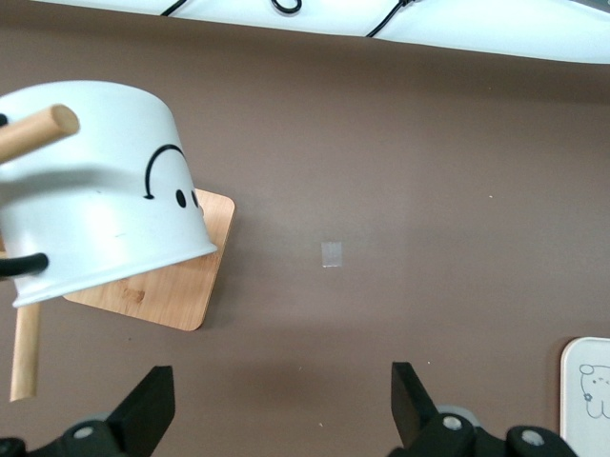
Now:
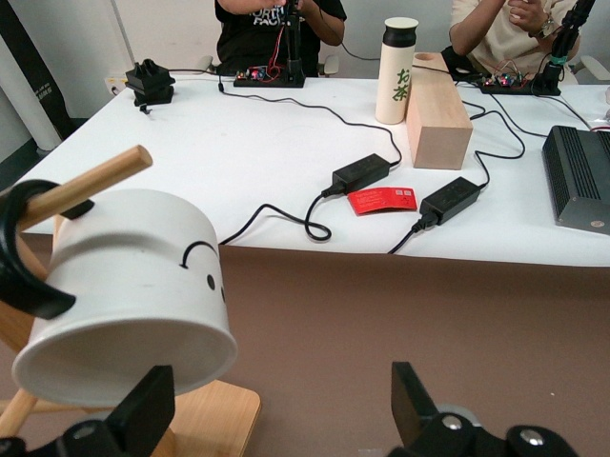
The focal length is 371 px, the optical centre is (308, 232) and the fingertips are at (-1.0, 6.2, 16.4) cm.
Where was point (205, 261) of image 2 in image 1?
[169, 174]
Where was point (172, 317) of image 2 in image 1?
[155, 266]
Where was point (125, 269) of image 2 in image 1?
[88, 219]
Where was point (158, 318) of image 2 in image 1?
[143, 271]
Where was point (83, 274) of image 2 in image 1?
[42, 227]
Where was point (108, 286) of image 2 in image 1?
[76, 242]
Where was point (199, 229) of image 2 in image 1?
[153, 129]
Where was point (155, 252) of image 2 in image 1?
[114, 189]
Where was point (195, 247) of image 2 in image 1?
[155, 161]
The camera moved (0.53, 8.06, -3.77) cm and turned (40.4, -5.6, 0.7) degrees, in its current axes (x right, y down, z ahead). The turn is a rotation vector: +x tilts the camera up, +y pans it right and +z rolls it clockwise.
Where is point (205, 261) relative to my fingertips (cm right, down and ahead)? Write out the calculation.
In image 1: (169, 174)
Lens distortion: small
Without the rotation = (169, 174) rotated by (-40.4, 5.6, -0.7) degrees = (193, 459)
Shift in y = 459 - 261 = 198 px
Pixels from centre = 459 - 232 = 227 px
Depth = (focal length × move down - pixels from centre × move ahead) / shift = (371 × 8.06 - 227 × (-3.77)) / 198 = (2990.26 - (-855.79)) / 198 = 3846.05 / 198 = 19.4 cm
Right of the camera = (x - centre x) × depth / focal length = (205 - 308) × 19.4 / 371 = -5.4 cm
Down from the camera = (y - centre y) × depth / focal length = (261 - 232) × 19.4 / 371 = 1.5 cm
From the fingertips = (right, down, depth) - fingertips = (-5.4, 1.5, 19.4) - (-1.0, 6.2, 16.4) = (-4.4, -4.7, 3.0) cm
Between the fingers? no
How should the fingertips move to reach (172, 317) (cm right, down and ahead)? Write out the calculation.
In image 1: (155, 266)
Lens distortion: small
Without the rotation = (155, 266) rotated by (-40.4, 5.6, -0.7) degrees = (147, 604)
Shift in y = 604 - 317 = 287 px
Pixels from centre = 604 - 232 = 372 px
Depth = (focal length × move down - pixels from centre × move ahead) / shift = (371 × 8.06 - 372 × (-3.77)) / 287 = (2990.26 - (-1402.44)) / 287 = 4392.7 / 287 = 15.3 cm
Right of the camera = (x - centre x) × depth / focal length = (172 - 308) × 15.3 / 371 = -5.6 cm
Down from the camera = (y - centre y) × depth / focal length = (317 - 232) × 15.3 / 371 = 3.5 cm
From the fingertips = (right, down, depth) - fingertips = (-5.6, 3.5, 15.3) - (-1.0, 6.2, 16.4) = (-4.6, -2.7, -1.1) cm
Between the fingers? no
